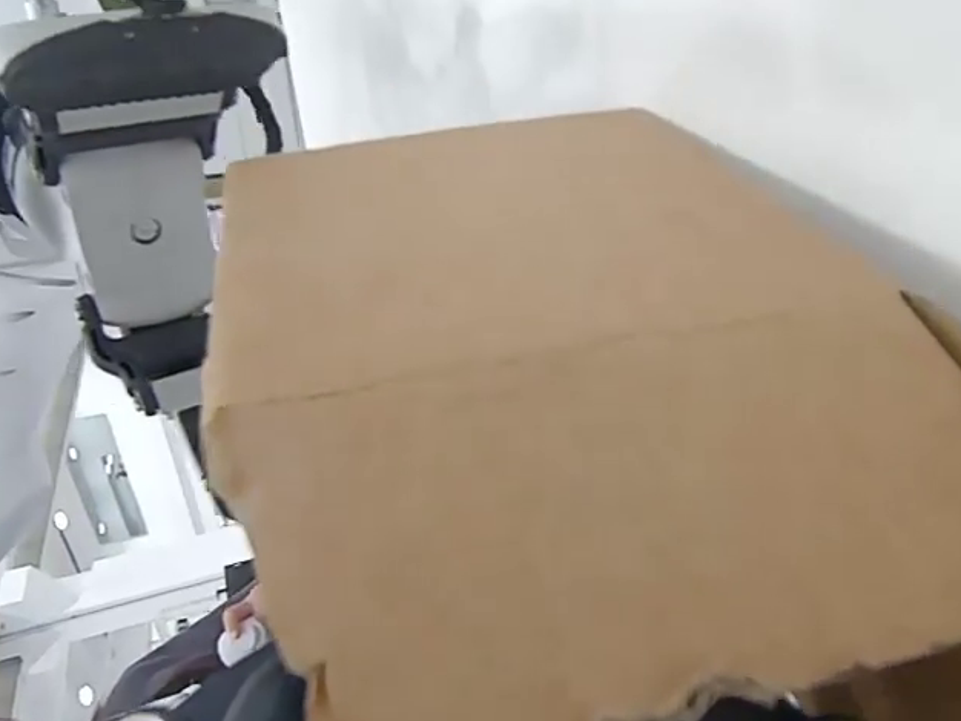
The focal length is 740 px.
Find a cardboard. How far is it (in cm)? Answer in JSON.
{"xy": [568, 441], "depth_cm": 6.9}
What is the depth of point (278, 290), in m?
0.088
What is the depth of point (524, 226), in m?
0.097
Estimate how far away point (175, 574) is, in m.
5.069
